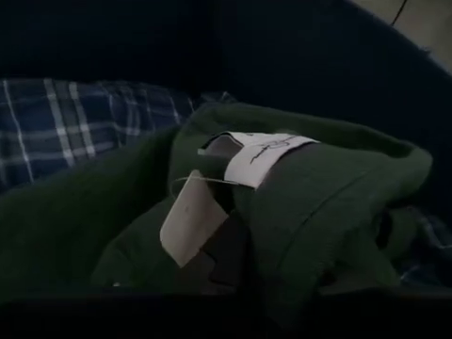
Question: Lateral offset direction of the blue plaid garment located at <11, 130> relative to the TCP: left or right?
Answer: Left!

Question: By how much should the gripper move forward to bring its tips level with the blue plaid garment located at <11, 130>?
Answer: 11.4 cm more.

